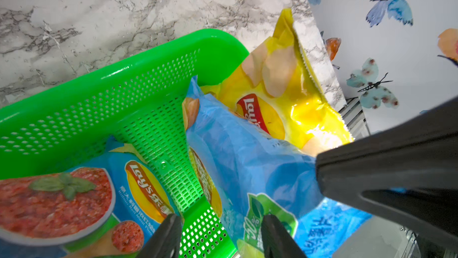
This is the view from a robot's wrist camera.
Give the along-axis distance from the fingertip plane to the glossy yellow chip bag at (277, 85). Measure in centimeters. Around 8.2 cm to go.
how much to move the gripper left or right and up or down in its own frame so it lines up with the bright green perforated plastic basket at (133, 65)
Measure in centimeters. The in-plane displacement from the gripper axis to the bright green perforated plastic basket at (133, 65) amounts to 10.0 cm to the left and 6.0 cm up.
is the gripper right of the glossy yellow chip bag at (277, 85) nope
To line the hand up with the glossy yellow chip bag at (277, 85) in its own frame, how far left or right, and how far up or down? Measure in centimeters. The alignment correction needed for the glossy yellow chip bag at (277, 85) in the gripper's frame is 4.8 cm to the right and 5.2 cm up.
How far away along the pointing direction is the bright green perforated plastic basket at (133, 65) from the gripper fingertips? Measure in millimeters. The bright green perforated plastic basket at (133, 65) is 140 mm ahead.
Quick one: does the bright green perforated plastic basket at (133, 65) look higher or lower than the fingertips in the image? The bright green perforated plastic basket at (133, 65) is higher in the image.
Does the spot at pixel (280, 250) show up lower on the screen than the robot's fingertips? Yep.
